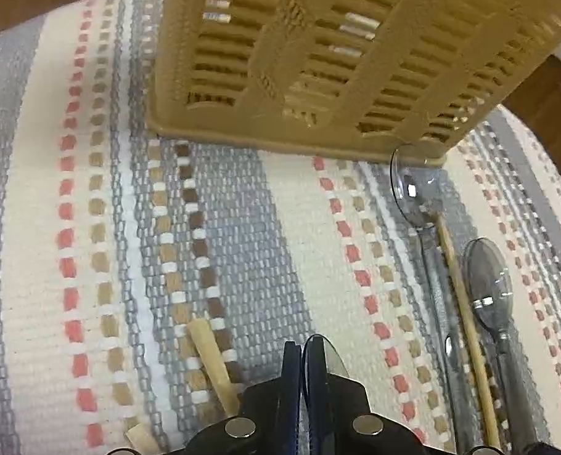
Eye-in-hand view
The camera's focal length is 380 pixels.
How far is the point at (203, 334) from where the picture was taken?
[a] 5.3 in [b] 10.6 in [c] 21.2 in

a

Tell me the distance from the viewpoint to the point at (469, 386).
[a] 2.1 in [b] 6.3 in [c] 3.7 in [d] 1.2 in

b

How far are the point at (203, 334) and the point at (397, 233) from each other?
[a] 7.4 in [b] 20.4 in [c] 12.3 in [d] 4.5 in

d

